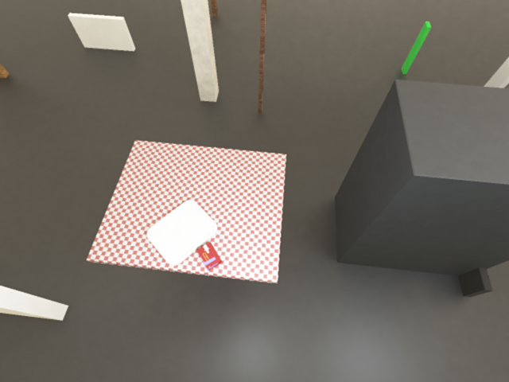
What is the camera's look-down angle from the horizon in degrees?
around 60 degrees
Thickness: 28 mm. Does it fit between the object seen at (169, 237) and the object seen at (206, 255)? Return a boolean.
false
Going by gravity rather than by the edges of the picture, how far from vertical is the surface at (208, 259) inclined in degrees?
around 90 degrees
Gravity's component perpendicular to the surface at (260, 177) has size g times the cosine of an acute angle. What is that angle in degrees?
around 0 degrees
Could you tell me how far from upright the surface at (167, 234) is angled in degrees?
around 90 degrees
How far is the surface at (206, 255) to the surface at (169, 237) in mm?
around 183 mm
